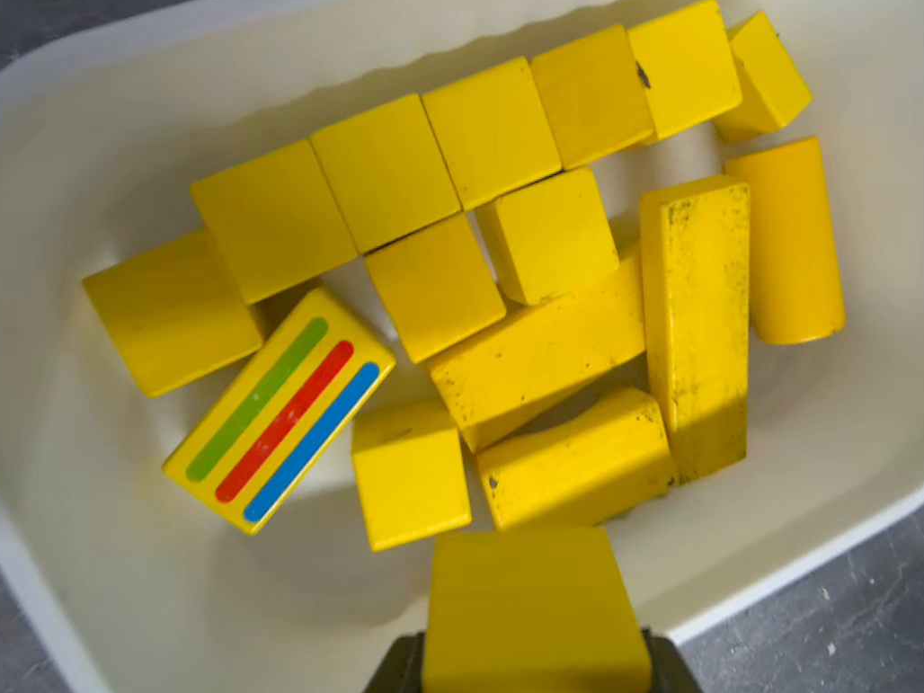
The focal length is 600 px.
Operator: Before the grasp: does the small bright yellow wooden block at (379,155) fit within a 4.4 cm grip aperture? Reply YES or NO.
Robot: YES
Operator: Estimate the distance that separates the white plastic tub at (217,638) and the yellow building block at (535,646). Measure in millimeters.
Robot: 117 mm
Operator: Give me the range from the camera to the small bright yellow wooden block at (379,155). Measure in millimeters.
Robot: 154 mm
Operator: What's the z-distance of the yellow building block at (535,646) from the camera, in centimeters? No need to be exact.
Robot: 8 cm
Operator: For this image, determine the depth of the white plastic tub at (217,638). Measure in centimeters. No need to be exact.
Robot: 16 cm
